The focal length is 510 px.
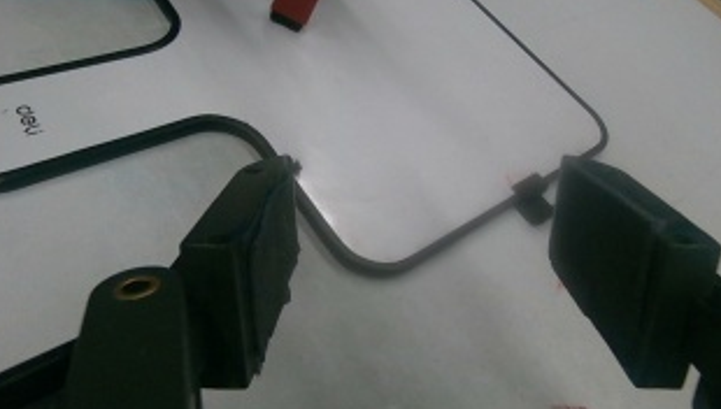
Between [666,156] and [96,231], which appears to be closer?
[96,231]

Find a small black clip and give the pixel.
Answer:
(526, 194)

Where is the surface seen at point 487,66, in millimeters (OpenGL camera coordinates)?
(62, 68, -243)

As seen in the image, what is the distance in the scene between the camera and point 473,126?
0.215 m

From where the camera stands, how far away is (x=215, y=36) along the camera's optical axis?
203 mm

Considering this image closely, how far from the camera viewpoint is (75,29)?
0.628ft

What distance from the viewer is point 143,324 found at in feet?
0.208

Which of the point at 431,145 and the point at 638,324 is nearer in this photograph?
the point at 638,324

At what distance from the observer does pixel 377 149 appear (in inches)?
7.60

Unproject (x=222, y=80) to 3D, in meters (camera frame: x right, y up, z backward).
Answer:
(-0.052, 0.047, -0.191)

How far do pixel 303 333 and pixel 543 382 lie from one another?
0.257ft

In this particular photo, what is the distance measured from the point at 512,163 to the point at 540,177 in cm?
1.3

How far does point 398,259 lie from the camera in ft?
0.553

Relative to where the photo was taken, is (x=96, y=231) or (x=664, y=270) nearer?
(x=664, y=270)

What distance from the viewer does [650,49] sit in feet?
1.010

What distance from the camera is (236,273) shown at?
0.071 meters

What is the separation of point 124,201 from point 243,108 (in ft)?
0.174

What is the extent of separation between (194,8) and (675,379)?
0.682ft
